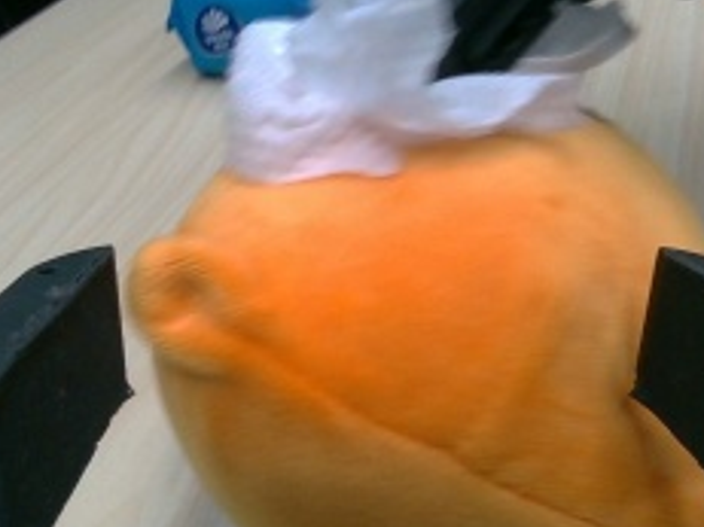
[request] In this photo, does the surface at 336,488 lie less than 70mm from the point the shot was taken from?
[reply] no
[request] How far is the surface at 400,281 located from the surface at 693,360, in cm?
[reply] Roughly 4.5cm in a straight line.
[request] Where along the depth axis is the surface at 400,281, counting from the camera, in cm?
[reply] Close to 11.4cm.
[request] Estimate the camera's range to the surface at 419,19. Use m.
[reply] Somewhere near 0.123m.
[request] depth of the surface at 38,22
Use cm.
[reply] Its depth is about 52.4cm.
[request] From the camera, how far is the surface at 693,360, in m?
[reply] It's about 0.089m away.
